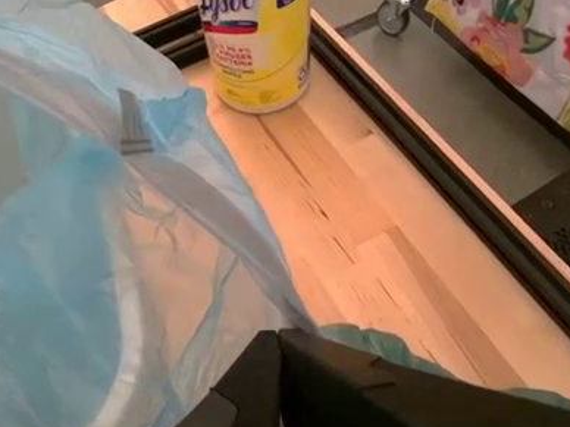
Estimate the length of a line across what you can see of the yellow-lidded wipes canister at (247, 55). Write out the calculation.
Physical size ≈ 10.1 cm
Edge pixels: (209, 55), (309, 55)
Apparent size = 309 - 209 = 100 px
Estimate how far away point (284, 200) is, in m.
0.463
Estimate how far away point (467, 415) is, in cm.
5.0
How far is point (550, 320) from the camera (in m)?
0.374
